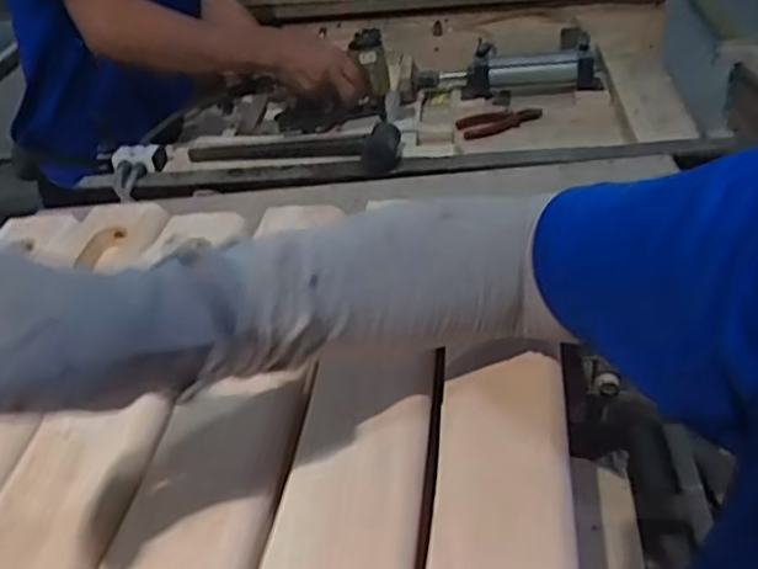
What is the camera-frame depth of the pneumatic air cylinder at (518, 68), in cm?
141.9
